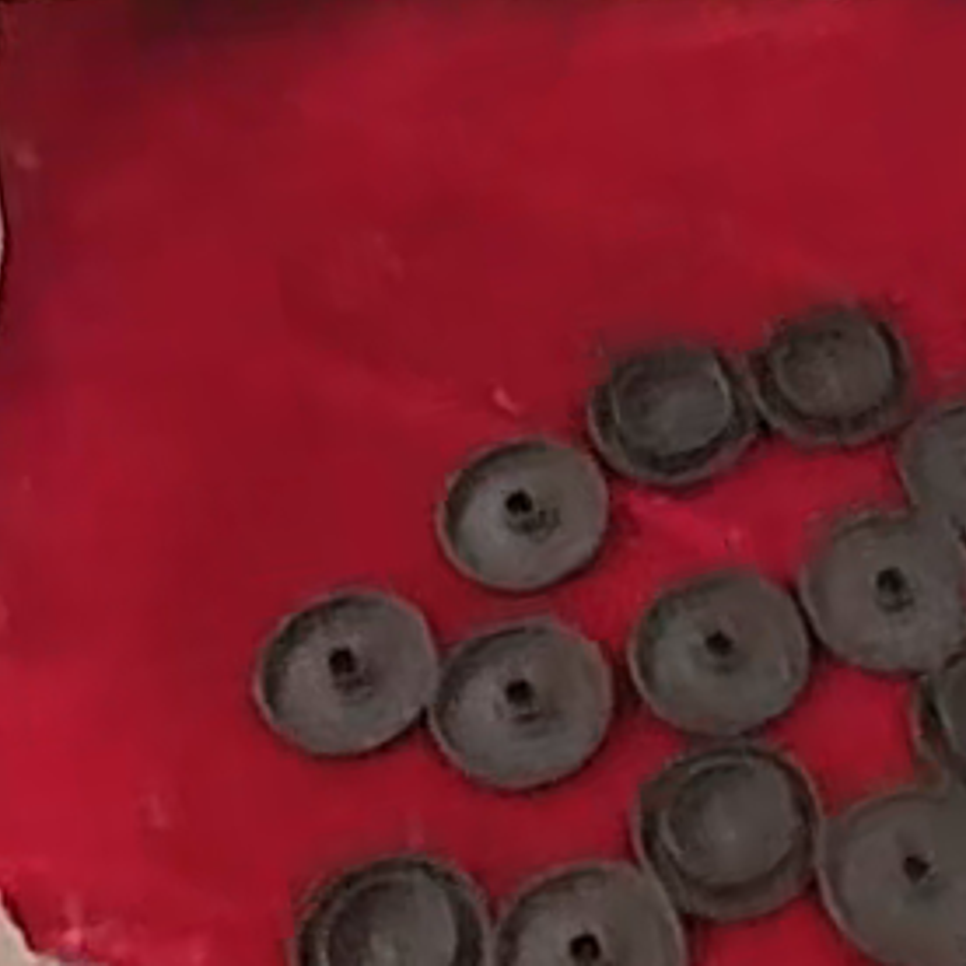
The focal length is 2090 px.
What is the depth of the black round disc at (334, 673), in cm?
39.2
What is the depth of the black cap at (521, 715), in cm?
38.7
